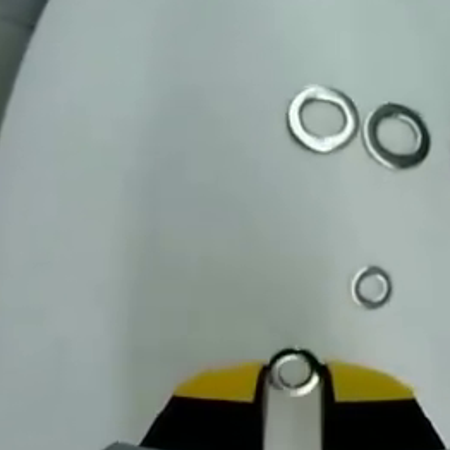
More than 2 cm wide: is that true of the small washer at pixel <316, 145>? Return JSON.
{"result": true}
